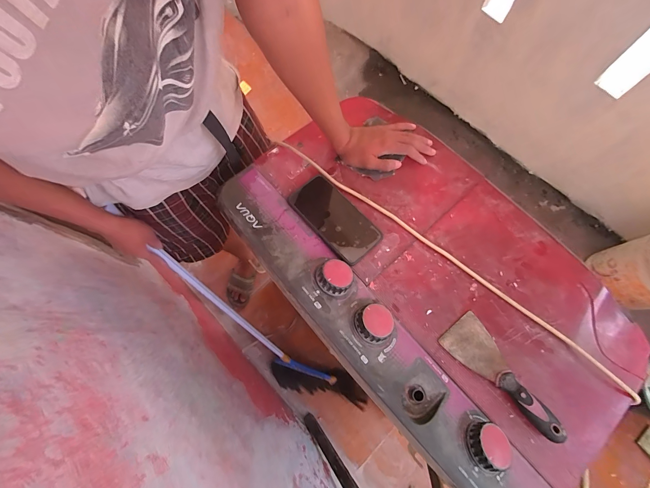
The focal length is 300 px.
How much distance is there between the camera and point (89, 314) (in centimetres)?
55.8

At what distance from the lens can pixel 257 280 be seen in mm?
1358

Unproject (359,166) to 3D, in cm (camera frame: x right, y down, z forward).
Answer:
(6.3, -14.1, 54.8)

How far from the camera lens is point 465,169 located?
56.8 cm

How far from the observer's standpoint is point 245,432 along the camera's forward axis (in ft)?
2.319

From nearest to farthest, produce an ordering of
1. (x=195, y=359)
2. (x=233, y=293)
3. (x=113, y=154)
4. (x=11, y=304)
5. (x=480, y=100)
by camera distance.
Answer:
1. (x=113, y=154)
2. (x=11, y=304)
3. (x=195, y=359)
4. (x=233, y=293)
5. (x=480, y=100)

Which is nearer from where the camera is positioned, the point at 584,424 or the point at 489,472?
the point at 489,472

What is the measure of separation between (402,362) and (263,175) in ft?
1.300

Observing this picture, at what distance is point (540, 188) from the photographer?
1603 mm

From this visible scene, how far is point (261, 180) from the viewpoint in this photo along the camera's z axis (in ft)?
1.810

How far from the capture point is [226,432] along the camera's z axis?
0.635 metres

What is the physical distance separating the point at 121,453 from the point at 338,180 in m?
0.512

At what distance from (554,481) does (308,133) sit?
2.194 ft

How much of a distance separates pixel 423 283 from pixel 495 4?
132.4cm

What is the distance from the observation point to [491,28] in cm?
125.5

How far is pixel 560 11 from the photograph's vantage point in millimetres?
1102

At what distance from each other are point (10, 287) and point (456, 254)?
0.699 m

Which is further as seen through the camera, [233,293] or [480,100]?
[480,100]

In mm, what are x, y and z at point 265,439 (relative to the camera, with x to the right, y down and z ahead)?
(-154, 503, 773)

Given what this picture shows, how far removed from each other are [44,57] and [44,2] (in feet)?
0.095

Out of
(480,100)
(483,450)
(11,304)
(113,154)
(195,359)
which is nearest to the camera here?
(113,154)

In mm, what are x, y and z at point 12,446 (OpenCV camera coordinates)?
(-301, 195, 290)

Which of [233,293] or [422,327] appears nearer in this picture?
[422,327]
